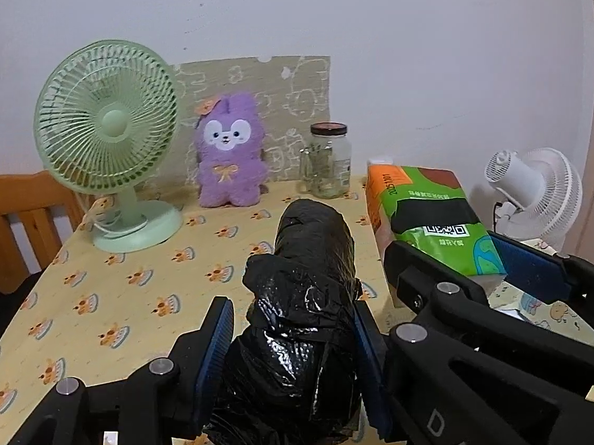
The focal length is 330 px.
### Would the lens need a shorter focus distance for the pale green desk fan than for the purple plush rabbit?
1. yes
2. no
1

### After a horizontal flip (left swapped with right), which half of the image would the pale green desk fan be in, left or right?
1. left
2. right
2

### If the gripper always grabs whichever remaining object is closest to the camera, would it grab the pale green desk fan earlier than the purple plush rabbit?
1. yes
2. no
1

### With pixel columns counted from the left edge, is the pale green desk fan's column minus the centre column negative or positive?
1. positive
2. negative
2

